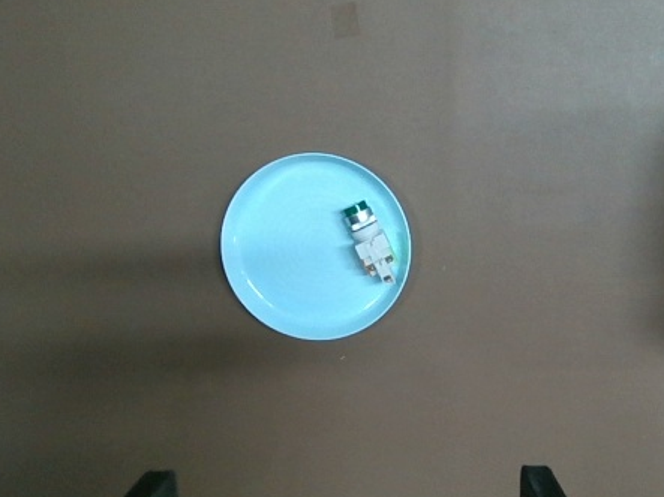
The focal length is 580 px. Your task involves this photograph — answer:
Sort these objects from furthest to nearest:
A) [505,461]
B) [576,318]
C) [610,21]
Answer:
1. [505,461]
2. [576,318]
3. [610,21]

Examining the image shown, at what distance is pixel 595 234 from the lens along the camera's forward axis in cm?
54.7

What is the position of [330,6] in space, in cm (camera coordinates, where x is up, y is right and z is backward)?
(22.2, 0.0, -54.0)

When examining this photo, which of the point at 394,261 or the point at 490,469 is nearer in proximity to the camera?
the point at 394,261

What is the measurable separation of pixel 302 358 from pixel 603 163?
1.171 ft

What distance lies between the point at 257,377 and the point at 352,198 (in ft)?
0.706

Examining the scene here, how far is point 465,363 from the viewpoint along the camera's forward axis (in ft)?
1.924

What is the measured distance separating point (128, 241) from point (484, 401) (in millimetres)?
400

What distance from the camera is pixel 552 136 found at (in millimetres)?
536

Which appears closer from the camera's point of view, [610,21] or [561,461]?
[610,21]

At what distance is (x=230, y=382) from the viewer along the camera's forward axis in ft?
2.034

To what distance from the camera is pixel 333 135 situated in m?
0.561

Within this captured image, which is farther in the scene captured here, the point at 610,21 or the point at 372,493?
the point at 372,493

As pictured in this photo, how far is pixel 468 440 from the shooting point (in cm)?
60.2

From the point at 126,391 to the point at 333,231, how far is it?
11.17 inches

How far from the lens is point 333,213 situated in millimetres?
572

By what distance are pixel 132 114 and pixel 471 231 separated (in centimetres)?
34.6

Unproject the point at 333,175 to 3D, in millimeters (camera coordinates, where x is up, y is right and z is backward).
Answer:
(70, 3, -563)

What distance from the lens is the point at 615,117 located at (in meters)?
0.526

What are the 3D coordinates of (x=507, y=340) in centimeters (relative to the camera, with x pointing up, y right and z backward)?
(-9.4, 17.9, -57.7)

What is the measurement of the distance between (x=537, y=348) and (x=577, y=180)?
0.174 meters

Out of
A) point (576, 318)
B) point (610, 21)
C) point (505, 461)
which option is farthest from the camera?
point (505, 461)

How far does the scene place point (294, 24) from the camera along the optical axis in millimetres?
547
